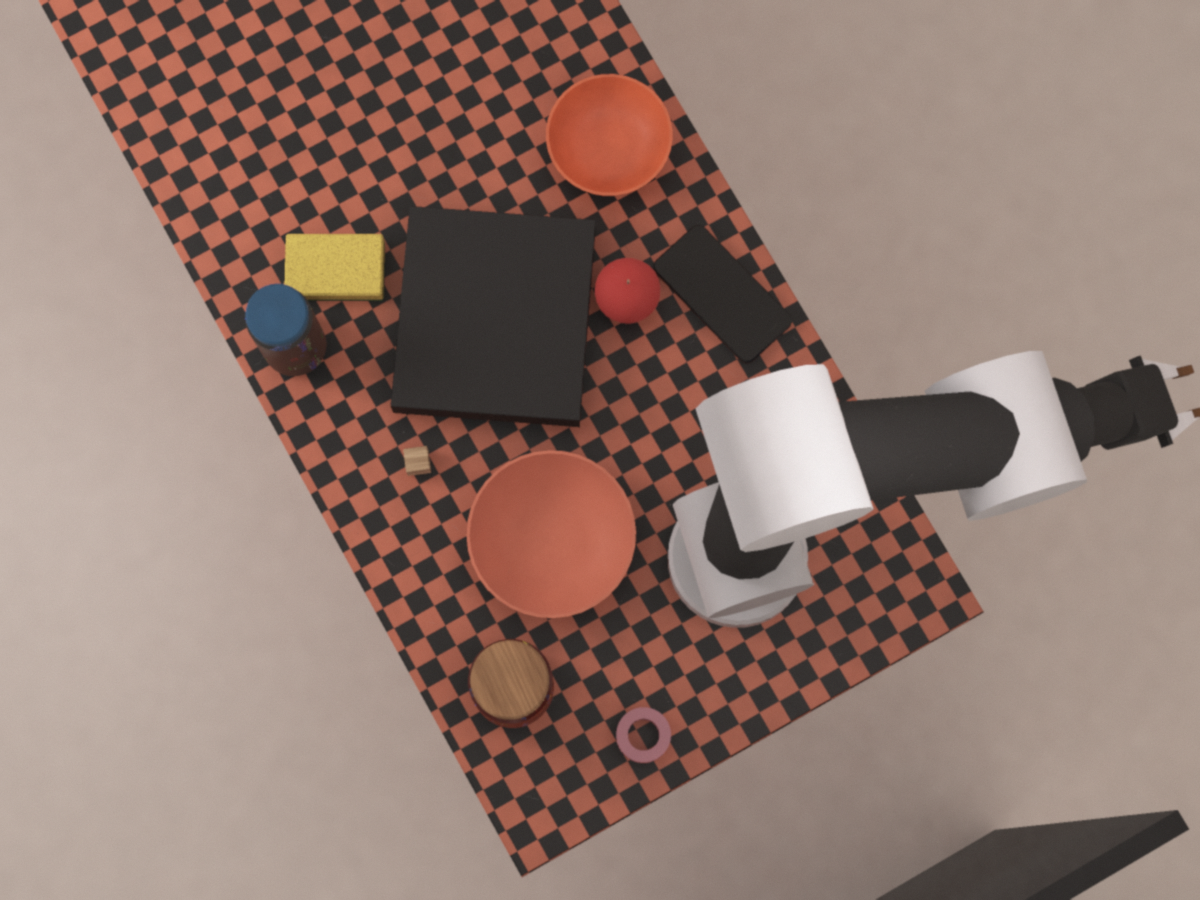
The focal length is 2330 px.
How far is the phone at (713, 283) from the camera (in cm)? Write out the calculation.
Real size ≈ 14.6 cm
Edge pixels: (674, 243), (770, 343)
Size in the image = sqrt((770 - 674)^2 + (343 - 243)^2) = 139 px
Depth = focal length * real size / size in the image = 2330 * 14.6 / 139 = 244.7 cm
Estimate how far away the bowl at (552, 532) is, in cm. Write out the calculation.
Real size ≈ 17.0 cm
Edge pixels: (476, 571), (626, 496)
Size in the image = sqrt((626 - 476)^2 + (571 - 496)^2) = 168 px
Depth = focal length * real size / size in the image = 2330 * 17.0 / 168 = 235.8 cm
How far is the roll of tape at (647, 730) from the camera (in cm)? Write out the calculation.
Real size ≈ 5.4 cm
Edge pixels: (624, 754), (662, 716)
Size in the image = sqrt((662 - 624)^2 + (754 - 716)^2) = 54 px
Depth = focal length * real size / size in the image = 2330 * 5.4 / 54 = 233.0 cm
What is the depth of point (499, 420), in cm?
240.4
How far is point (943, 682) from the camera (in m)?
3.093
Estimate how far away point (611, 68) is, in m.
2.477
